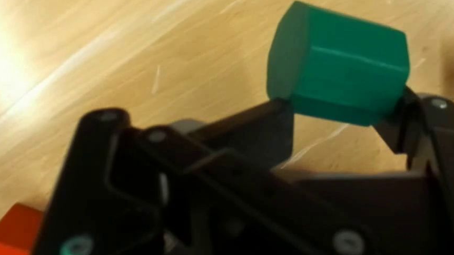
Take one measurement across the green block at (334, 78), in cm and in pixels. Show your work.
Real size: about 3.9 cm
Endpoints: (323, 118), (352, 17)
Size in pixels = sqrt((352 - 323)^2 + (118 - 17)^2) = 105 px
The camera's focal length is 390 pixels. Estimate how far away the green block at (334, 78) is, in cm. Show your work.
Distance from the camera = focal length * real size / size in pixels = 390 * 3.9 / 105 = 14.5 cm
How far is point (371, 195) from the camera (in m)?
0.09
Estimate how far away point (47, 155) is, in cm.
24.1
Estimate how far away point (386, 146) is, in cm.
25.9
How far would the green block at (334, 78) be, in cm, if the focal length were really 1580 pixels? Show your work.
Distance from the camera = focal length * real size / size in pixels = 1580 * 3.9 / 105 = 58.7 cm
